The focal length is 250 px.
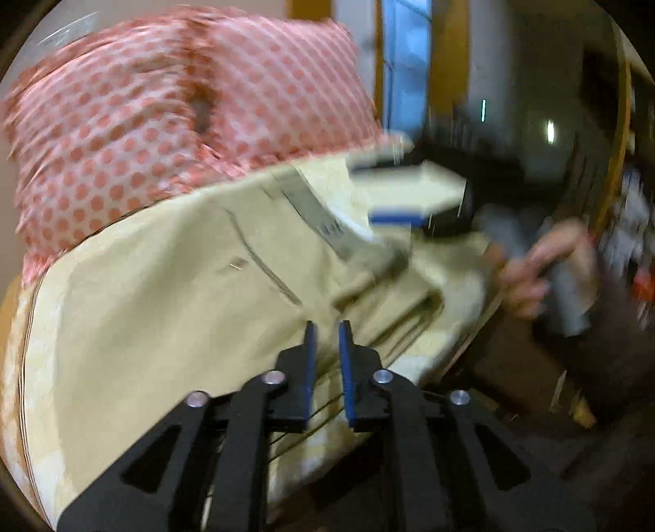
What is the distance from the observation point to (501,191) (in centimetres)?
15.5

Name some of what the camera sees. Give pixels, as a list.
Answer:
- dark wooden floor [522, 388]

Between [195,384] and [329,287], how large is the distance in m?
0.111

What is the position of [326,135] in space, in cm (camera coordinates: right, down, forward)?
(0.1, -30.5, 51.3)

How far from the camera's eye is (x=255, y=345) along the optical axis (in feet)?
0.461

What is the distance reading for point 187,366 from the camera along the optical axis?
126 millimetres

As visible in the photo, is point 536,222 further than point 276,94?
No

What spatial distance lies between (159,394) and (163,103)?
0.490 m

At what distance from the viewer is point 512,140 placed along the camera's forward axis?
128 mm

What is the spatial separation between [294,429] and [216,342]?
0.097 metres

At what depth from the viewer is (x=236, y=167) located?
445 mm

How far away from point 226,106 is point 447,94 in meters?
1.707

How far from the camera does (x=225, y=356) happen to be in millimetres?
134

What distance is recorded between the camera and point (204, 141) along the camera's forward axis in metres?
0.458

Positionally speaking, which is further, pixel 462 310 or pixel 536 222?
pixel 462 310

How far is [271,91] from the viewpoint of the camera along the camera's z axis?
1.350ft

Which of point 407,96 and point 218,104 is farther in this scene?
point 407,96

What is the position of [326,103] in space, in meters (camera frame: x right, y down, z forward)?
(0.002, -0.374, 0.476)
